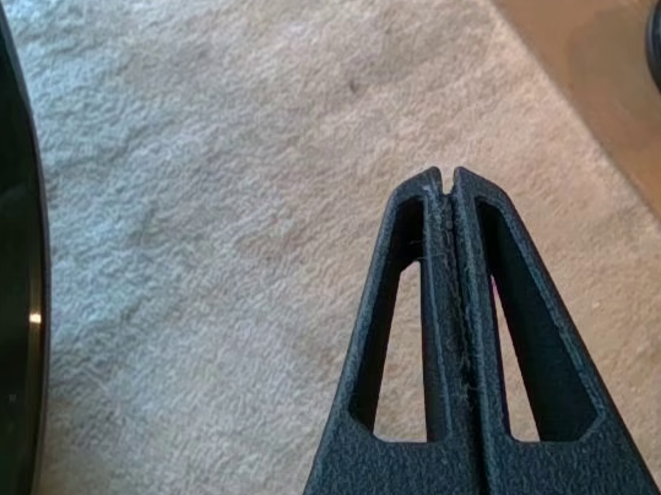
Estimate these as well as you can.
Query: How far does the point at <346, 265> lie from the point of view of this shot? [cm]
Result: It's 76.9 cm away.
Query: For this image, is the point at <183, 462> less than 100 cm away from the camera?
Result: Yes
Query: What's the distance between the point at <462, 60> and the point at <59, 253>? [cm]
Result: That's roughly 45.1 cm.
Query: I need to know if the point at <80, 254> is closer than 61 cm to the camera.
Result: No
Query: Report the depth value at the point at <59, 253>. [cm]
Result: About 78.0 cm from the camera.
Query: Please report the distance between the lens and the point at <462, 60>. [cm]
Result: Maybe 83.8 cm.
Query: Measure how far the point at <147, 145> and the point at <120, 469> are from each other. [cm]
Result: Estimated: 31.6 cm.
